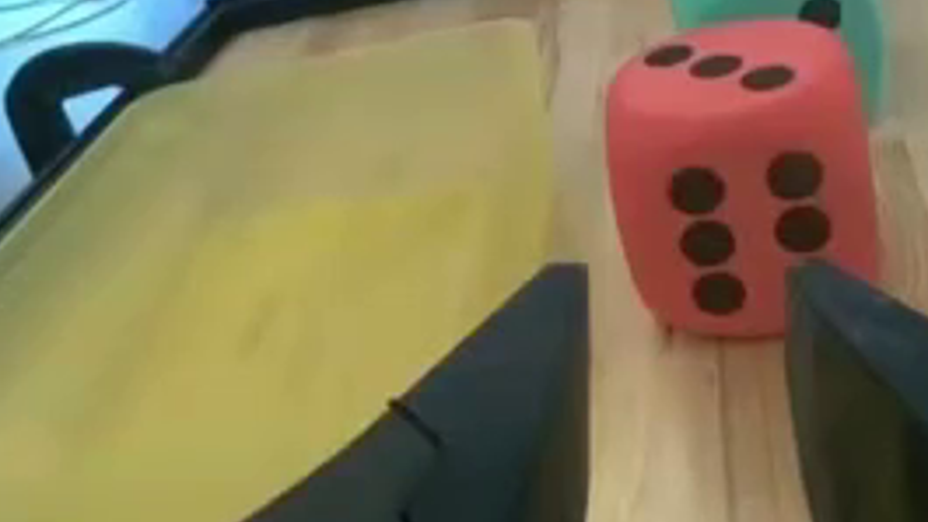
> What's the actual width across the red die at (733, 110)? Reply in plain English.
Approximately 3.0 inches.
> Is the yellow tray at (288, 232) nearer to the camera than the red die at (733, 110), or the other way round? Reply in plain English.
The red die is in front.
